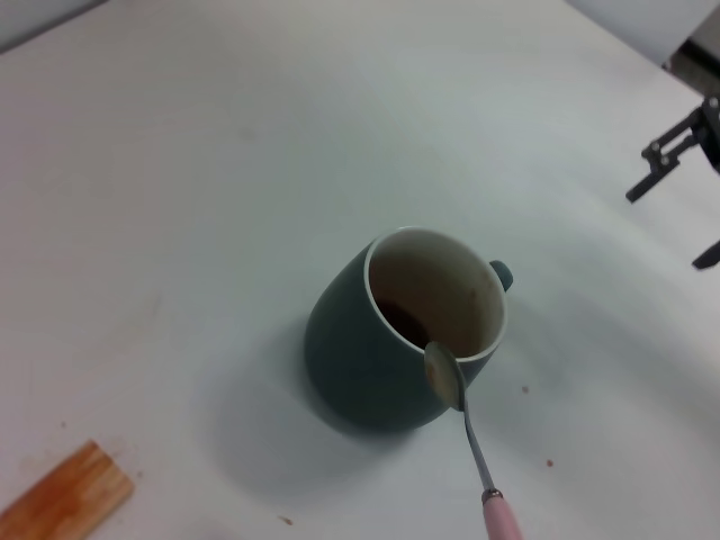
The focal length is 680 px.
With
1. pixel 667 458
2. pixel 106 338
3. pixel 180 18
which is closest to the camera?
pixel 106 338

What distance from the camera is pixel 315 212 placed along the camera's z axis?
17.49 inches

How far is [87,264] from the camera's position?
36.4 centimetres

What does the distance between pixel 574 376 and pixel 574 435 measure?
0.142 feet

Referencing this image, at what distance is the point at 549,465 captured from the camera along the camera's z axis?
402 millimetres

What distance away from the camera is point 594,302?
0.495 m

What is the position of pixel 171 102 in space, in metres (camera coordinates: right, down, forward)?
(-0.118, -0.111, 0.450)

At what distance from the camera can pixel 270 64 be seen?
1.665 feet

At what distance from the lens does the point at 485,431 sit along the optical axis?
0.399 metres

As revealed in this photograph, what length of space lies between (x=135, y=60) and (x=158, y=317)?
0.641ft

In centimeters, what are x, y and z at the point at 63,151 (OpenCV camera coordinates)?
(-16.6, -7.0, 39.8)

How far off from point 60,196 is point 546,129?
1.312 feet

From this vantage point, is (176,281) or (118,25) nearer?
(176,281)

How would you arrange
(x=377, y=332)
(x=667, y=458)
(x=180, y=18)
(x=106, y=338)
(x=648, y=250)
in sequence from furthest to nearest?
1. (x=648, y=250)
2. (x=180, y=18)
3. (x=667, y=458)
4. (x=106, y=338)
5. (x=377, y=332)

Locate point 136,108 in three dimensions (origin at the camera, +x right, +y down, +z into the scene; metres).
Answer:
(-0.136, -0.104, 0.436)

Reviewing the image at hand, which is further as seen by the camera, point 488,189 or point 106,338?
point 488,189

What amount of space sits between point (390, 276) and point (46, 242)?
18.3 cm

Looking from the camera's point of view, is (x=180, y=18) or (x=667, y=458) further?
(x=180, y=18)

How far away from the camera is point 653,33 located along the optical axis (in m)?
0.734

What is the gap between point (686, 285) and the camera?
1.788 feet

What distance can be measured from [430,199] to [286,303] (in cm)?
15.1

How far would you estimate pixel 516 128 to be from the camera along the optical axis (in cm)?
58.0

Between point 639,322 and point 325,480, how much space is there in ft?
0.910
